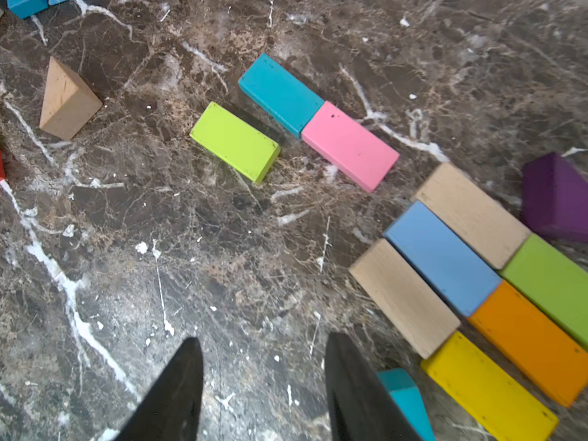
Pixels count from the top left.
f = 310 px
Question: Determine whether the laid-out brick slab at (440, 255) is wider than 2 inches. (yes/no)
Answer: No.

